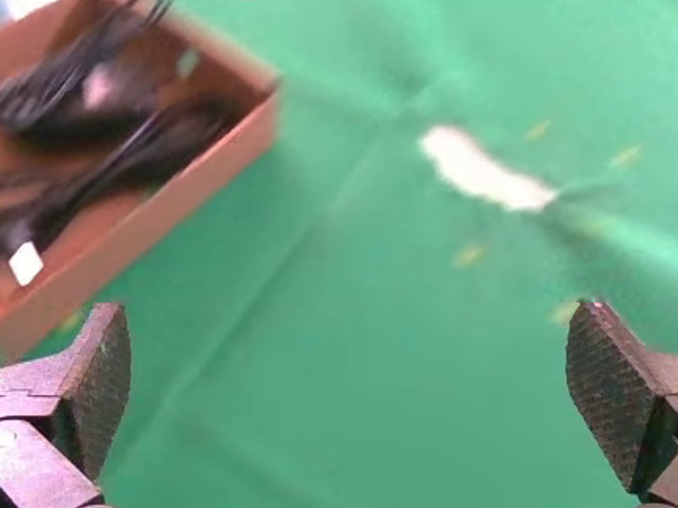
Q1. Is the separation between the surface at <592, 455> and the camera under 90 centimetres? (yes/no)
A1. yes

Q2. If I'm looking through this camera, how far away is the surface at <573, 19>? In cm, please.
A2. About 57.9 centimetres from the camera.

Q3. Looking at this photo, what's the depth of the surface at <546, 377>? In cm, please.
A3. Somewhere near 40.2 centimetres.

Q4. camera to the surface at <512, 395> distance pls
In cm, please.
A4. Depth: 39.5 centimetres.

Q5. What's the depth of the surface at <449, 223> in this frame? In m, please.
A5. The surface at <449, 223> sits about 0.458 metres away.

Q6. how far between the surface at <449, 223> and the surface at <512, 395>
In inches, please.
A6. I'd say 4.8 inches.

